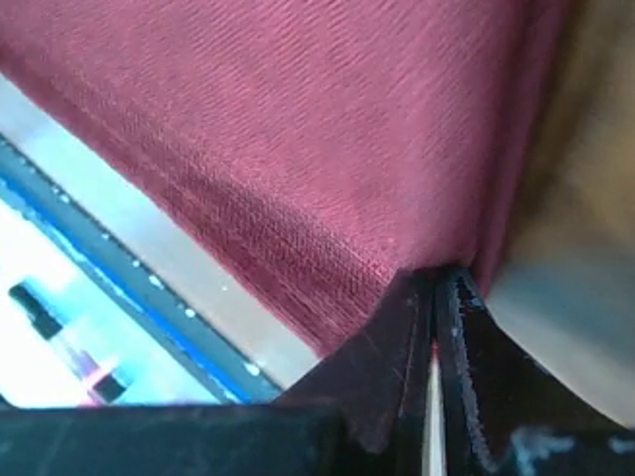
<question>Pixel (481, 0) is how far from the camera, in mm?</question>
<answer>about 90 mm</answer>
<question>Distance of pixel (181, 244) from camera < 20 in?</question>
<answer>yes</answer>
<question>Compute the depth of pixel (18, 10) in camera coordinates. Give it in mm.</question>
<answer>about 219 mm</answer>
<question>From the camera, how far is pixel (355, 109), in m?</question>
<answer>about 0.129 m</answer>
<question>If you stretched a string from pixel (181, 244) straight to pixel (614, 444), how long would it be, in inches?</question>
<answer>about 11.2 in</answer>
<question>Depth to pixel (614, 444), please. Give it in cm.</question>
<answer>about 3.2 cm</answer>
